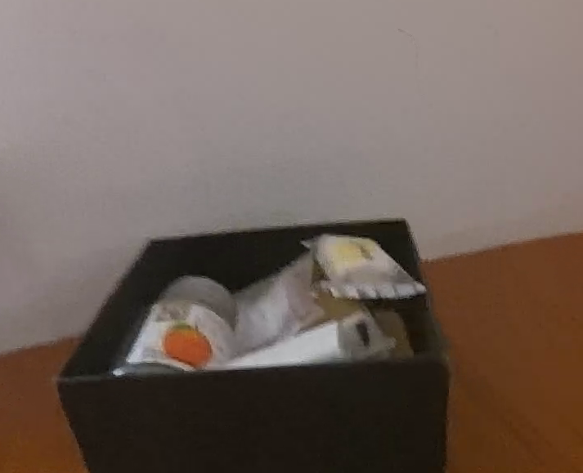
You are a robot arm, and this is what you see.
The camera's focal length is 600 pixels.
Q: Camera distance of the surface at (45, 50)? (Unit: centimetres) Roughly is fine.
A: 29 centimetres
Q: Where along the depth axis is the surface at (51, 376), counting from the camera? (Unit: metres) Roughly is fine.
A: 0.30 metres
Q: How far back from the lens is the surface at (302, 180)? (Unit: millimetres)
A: 342 millimetres
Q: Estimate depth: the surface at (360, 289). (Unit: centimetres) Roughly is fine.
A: 22 centimetres
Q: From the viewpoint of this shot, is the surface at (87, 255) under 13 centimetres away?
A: no
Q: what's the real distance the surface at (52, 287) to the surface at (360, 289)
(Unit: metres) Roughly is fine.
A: 0.19 metres
